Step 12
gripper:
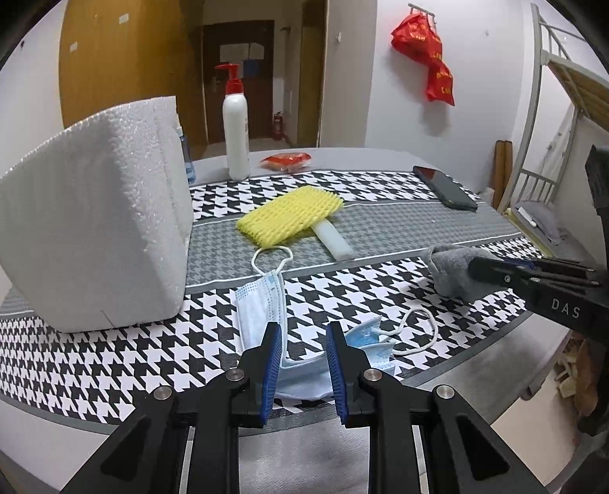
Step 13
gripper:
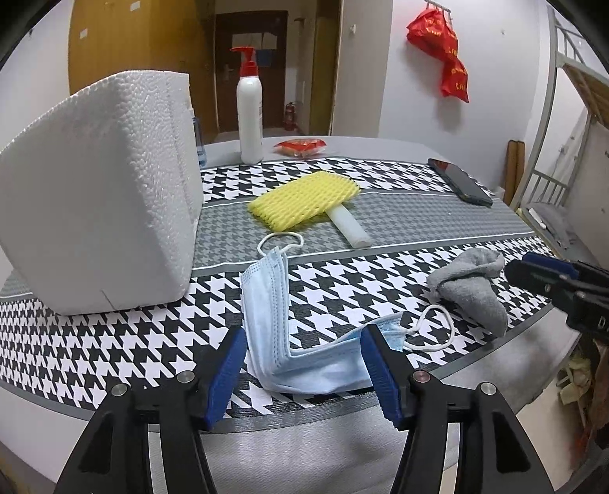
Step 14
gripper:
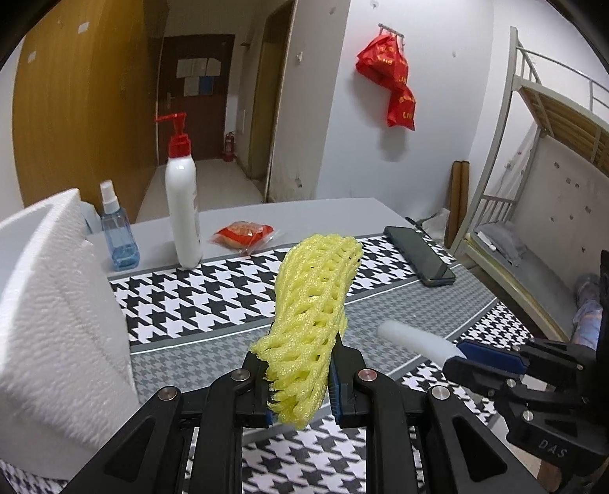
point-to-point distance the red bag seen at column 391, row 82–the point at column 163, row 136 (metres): 3.181
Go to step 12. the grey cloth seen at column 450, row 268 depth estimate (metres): 0.166
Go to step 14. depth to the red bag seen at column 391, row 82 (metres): 1.055
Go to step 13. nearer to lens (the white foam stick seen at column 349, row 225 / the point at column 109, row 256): point at column 109, row 256
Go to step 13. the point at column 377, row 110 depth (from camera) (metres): 1.204
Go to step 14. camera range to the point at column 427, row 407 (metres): 0.060
